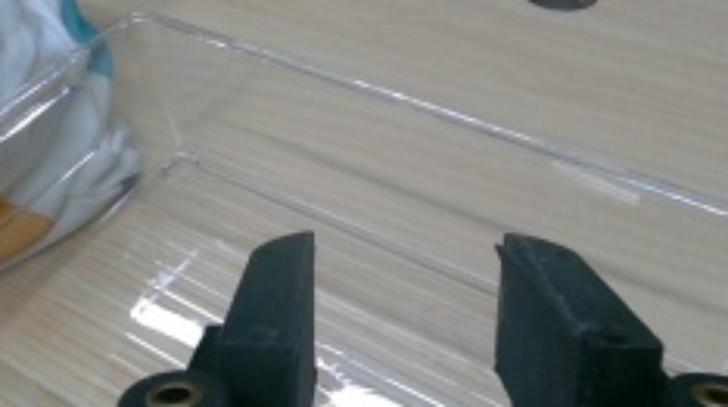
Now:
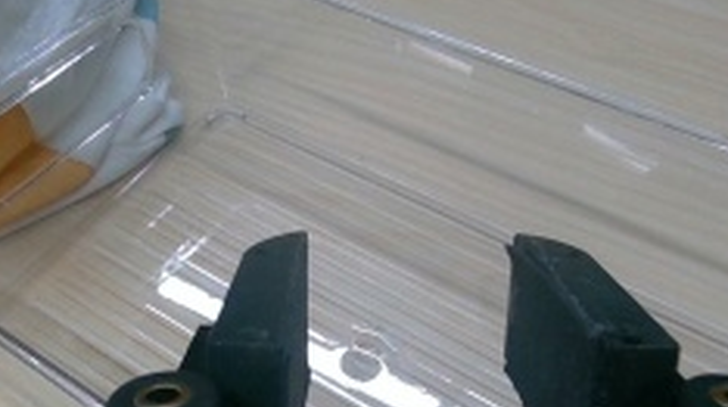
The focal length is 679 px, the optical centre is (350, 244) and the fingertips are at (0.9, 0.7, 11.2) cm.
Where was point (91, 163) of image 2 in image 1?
[50, 215]
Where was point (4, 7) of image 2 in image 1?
out of view
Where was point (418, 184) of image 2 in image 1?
[364, 222]
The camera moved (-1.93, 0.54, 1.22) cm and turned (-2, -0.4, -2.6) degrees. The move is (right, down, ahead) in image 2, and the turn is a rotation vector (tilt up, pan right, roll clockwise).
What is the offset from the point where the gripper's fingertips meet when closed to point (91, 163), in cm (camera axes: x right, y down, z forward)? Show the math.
Same point in image 1: (50, 215)
Lens distortion: small
With the camera's turn undone = (50, 215) rotated by (2, 0.4, 2.6) degrees = (57, 178)
Shift in x = 57 − 91 = -34 px
Pixels from centre = 57 − 350 = -293 px
Depth = (focal length × move right − pixels from centre × move ahead) / shift = (679 × (-1.93) − (-293) × 1.22) / (-34) = (-1310.47 − (-357.46)) / (-34) = -953.01 / (-34) = 28.0 cm
Right of the camera = (x − centre x) × depth / focal length = (91 − 350) × 28.0 / 679 = -10.7 cm
Down from the camera = (y − centre y) × depth / focal length = (163 − 244) × 28.0 / 679 = -3.3 cm
From the fingertips = (right, down, depth) − fingertips = (-10.7, -3.3, 28.0) − (0.9, 0.7, 11.2) = (-11.6, -4.0, 16.8) cm
Between the fingers? no
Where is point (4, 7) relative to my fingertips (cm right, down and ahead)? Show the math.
Same point in image 1: out of view, so can't triangulate
Depth by eye ≈ 21.2 cm
Right of the camera = (x − centre x) × depth / focal length = (4 − 350) × 21.2 / 679 = -10.8 cm
Down from the camera = (y − centre y) × depth / focal length = (7 − 244) × 21.2 / 679 = -7.4 cm
From the fingertips = (right, down, depth) − fingertips = (-10.8, -7.4, 21.2) − (0.9, 0.7, 11.2) = (-11.7, -8.1, 10.0) cm
Between the fingers? no
